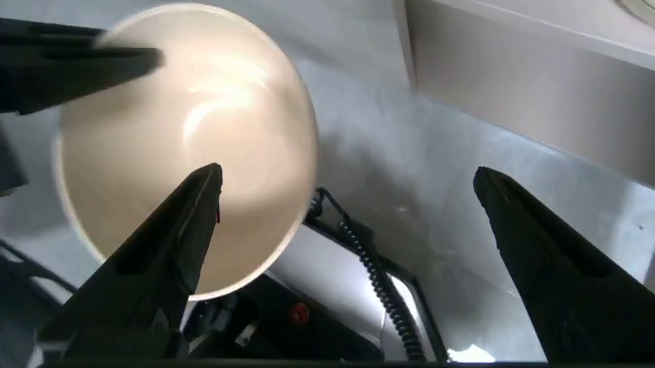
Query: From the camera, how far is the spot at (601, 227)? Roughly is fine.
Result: Around 22 inches.
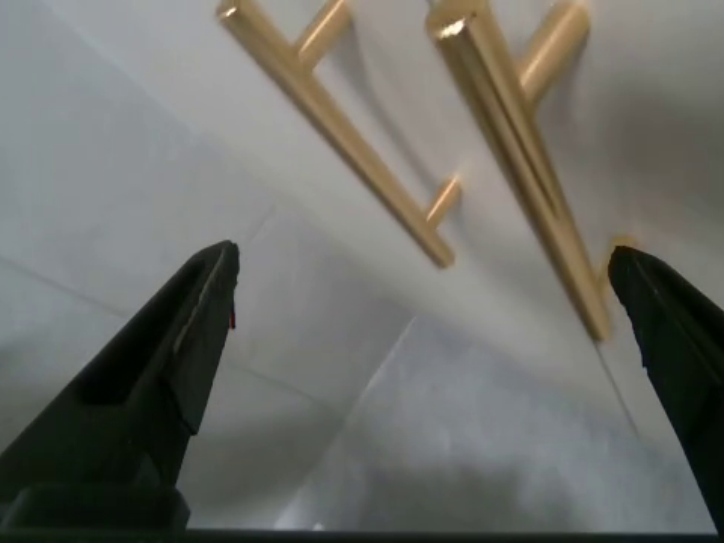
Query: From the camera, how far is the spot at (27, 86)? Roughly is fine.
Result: Around 16 inches.
